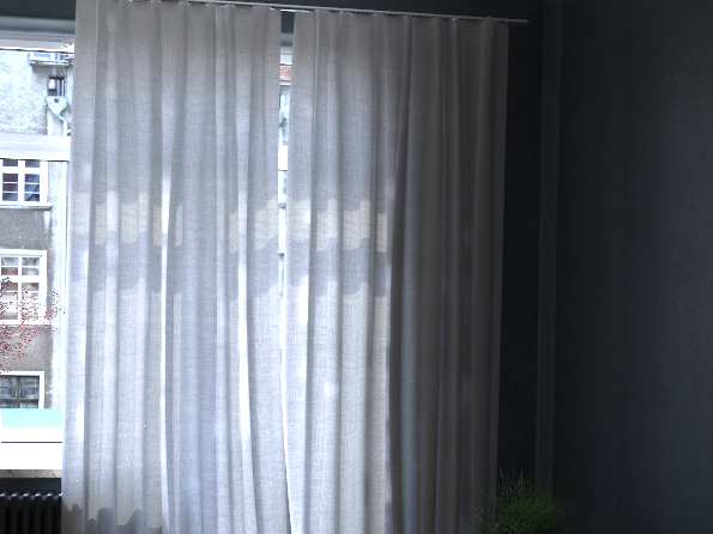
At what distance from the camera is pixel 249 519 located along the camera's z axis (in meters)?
4.35

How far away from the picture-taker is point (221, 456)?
14.2 feet

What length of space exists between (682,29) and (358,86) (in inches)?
56.3

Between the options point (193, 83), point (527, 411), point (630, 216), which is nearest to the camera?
point (630, 216)

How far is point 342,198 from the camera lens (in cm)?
445

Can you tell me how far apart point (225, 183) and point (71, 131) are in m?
0.66

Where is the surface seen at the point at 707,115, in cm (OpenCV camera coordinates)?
(110, -47, 338)

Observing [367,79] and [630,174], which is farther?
[367,79]

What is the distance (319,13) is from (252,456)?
1.86 meters

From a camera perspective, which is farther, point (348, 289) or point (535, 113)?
point (535, 113)

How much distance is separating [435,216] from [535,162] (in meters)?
0.62

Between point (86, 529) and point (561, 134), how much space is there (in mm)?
2582

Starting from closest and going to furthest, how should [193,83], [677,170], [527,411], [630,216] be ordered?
[677,170], [630,216], [193,83], [527,411]

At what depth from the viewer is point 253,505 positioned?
4357 millimetres

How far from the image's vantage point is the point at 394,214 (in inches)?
177

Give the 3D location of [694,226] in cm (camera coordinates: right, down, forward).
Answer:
(108, -13, 344)

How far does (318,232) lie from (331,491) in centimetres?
109

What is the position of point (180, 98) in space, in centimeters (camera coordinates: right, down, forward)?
(-72, -69, 434)

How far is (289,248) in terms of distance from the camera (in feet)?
14.6

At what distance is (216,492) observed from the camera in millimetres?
4306

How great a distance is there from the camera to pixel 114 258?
4314 mm

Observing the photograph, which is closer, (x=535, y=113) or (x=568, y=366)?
(x=568, y=366)

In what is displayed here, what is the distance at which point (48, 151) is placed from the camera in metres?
4.63
